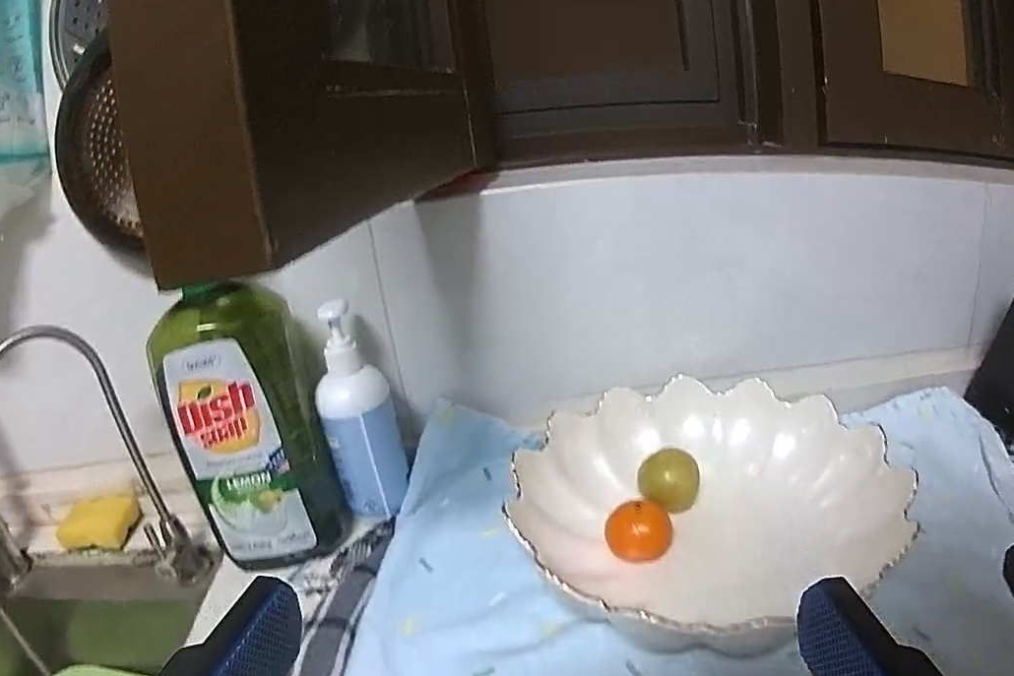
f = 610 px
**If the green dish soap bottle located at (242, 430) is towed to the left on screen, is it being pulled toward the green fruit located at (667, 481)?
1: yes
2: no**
2

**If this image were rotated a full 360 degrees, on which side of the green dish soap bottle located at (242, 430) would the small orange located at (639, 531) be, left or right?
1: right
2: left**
1

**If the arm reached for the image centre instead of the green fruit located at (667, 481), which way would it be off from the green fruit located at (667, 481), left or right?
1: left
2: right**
1

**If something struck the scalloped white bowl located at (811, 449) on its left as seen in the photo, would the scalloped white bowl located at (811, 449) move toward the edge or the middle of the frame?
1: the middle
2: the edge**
2

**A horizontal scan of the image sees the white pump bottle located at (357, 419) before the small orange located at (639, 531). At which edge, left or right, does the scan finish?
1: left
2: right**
2

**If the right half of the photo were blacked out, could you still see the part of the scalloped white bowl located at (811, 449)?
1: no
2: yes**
1

